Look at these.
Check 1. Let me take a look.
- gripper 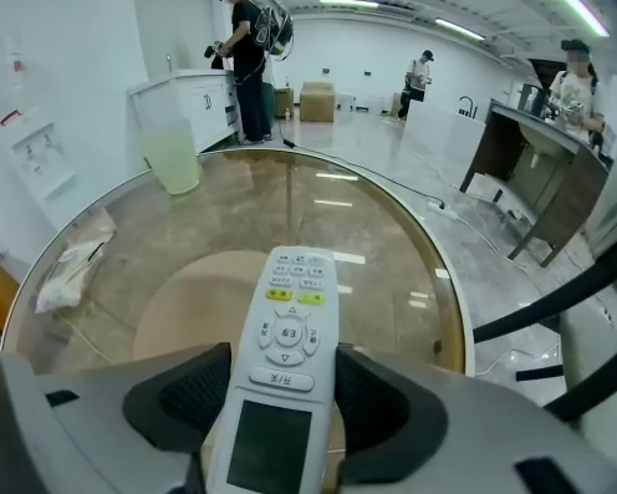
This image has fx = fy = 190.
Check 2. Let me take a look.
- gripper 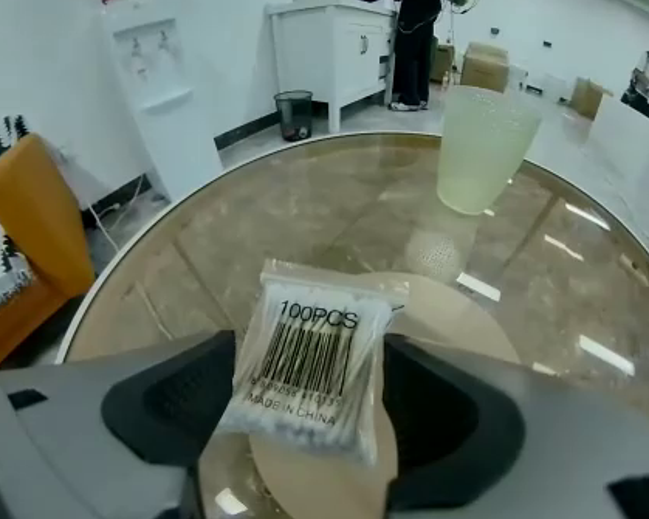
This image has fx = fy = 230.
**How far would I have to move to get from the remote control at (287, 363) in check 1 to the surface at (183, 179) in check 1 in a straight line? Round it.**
Approximately 0.3 meters

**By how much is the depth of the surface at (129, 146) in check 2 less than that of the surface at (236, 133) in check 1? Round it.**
1.1 meters

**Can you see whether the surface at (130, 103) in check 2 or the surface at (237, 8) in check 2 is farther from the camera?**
The surface at (237, 8) in check 2

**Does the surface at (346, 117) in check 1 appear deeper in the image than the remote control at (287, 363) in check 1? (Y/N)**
Y

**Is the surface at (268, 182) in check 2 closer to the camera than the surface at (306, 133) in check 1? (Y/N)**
Y

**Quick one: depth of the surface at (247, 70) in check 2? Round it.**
Approximately 1.1 meters

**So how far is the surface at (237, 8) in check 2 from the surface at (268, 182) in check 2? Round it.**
Approximately 1.4 meters

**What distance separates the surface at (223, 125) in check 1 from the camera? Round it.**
Approximately 1.5 meters

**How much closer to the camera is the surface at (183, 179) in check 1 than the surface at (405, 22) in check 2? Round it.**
0.9 meters

